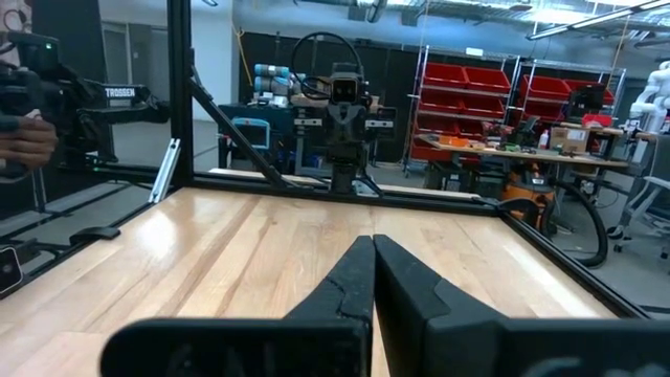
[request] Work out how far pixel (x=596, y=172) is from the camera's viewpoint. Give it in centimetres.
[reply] Somewhere near 324.0 cm.
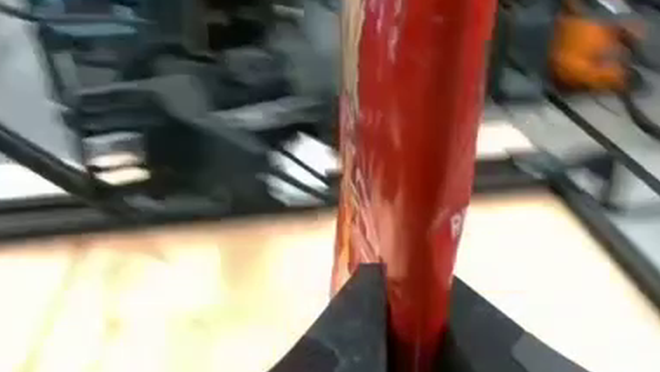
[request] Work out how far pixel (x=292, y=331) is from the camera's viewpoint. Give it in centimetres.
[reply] Somewhere near 47.9 cm.
